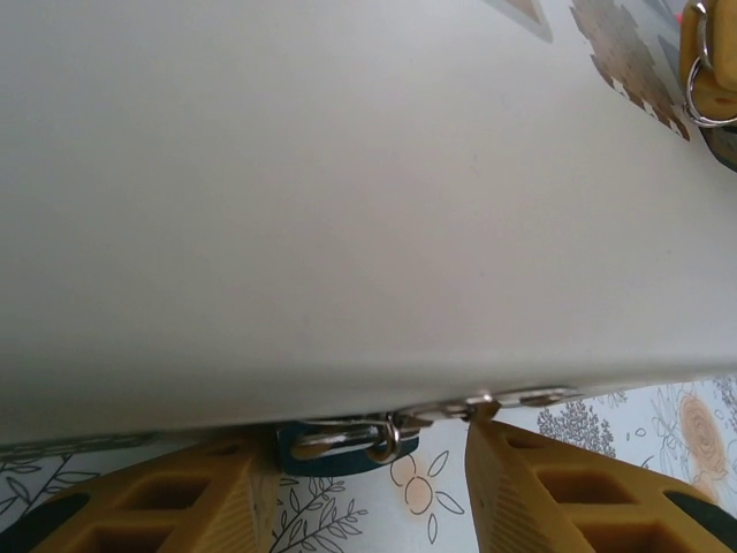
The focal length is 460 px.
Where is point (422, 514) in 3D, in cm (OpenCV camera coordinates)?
(1.6, 6.4, 12.0)

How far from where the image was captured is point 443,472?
13.0 centimetres

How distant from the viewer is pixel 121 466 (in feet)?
0.291

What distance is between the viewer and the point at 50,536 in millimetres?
56

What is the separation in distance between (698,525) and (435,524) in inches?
3.09

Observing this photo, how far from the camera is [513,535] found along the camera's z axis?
0.067 m

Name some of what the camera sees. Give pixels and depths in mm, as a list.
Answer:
- floral bench (427, 507): 122 mm

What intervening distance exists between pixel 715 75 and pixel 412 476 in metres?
0.113

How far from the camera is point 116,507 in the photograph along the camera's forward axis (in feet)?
0.203

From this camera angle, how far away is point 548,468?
7.1 centimetres

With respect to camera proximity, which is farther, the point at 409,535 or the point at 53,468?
the point at 409,535

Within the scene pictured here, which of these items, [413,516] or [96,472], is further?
[413,516]

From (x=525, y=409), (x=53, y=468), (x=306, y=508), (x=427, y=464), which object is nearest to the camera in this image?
(x=53, y=468)

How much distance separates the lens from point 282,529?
100 millimetres

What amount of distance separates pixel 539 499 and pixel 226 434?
5.6 centimetres

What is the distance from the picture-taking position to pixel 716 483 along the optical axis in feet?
0.703

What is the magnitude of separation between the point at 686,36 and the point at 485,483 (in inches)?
3.60

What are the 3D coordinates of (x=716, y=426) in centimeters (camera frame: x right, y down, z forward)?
(18.7, 7.9, 23.7)
